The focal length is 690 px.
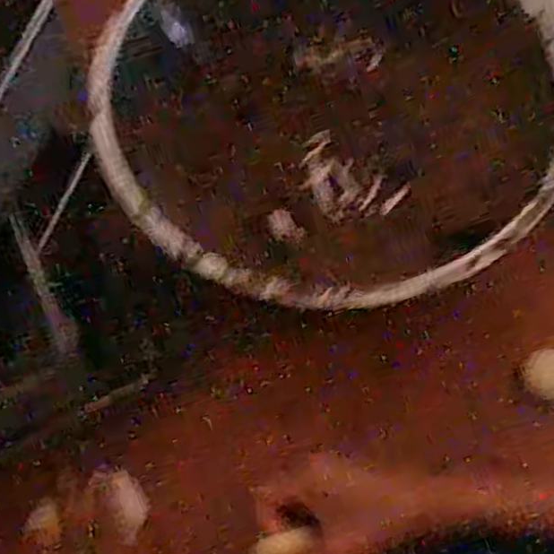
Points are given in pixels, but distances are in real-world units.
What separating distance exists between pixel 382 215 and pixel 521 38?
0.18 m

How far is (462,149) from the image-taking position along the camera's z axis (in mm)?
625

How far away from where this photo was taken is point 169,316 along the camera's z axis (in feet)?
1.72

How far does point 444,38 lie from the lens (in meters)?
0.62

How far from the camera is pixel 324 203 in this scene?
2.165 ft

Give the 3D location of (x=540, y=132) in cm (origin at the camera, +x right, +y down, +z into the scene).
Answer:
(21.9, -12.0, 58.0)

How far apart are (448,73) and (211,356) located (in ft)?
1.07

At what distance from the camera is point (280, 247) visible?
632 mm

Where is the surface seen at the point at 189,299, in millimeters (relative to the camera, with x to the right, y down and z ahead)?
(-67, 18, 532)

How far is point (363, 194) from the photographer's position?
25.86 inches

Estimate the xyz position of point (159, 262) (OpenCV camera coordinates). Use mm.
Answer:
(-89, -11, 531)

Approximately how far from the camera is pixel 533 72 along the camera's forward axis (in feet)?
1.89

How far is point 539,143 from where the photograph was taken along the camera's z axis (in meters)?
0.58

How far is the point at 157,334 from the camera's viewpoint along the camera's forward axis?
518mm
